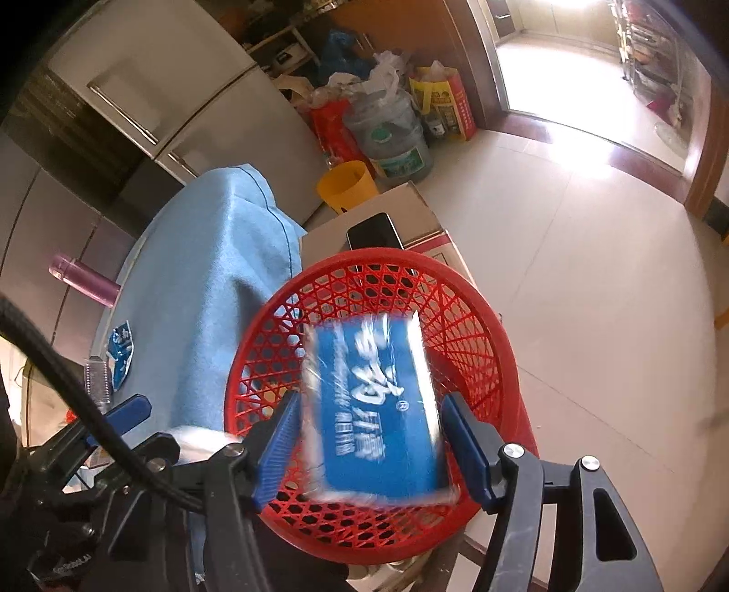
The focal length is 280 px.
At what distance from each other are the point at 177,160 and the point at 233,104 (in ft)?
0.902

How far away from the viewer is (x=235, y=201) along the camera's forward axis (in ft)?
0.987

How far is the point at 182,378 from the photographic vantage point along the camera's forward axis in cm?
19.5

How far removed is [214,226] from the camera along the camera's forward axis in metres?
0.281

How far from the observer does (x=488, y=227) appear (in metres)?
0.779

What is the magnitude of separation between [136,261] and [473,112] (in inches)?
52.58

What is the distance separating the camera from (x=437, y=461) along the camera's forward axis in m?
0.083

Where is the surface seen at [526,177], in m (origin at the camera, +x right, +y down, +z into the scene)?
(0.559, -0.511, 0.787)

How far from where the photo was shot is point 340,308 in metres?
0.261

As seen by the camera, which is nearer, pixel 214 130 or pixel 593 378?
pixel 593 378

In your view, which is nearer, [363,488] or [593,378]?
[363,488]

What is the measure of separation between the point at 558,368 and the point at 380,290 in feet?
1.798

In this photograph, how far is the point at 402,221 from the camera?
38.5cm

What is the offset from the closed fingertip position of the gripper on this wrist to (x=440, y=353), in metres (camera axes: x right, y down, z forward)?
(0.074, -0.002, 0.158)

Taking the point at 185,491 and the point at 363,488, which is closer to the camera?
the point at 185,491

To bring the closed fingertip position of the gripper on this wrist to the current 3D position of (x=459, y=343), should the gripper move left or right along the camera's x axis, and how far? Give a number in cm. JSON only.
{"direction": "right", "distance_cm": 7.5}

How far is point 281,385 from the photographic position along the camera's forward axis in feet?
0.887

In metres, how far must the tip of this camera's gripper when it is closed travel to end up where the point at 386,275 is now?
0.137

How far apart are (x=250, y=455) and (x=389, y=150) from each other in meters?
1.025

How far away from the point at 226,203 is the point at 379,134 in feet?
2.447

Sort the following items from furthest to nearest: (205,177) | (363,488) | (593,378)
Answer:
(593,378), (205,177), (363,488)

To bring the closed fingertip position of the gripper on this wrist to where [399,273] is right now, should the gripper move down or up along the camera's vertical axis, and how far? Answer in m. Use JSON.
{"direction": "up", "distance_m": 0.074}

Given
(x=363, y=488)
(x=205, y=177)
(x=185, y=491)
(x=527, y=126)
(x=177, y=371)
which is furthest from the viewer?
(x=527, y=126)

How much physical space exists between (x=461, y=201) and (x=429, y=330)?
77.5cm

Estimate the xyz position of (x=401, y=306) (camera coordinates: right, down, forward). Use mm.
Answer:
(29, -13, 251)

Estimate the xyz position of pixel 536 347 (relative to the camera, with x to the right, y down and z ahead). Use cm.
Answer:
(40.5, 6.4, 58.9)

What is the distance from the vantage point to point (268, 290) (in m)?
0.300
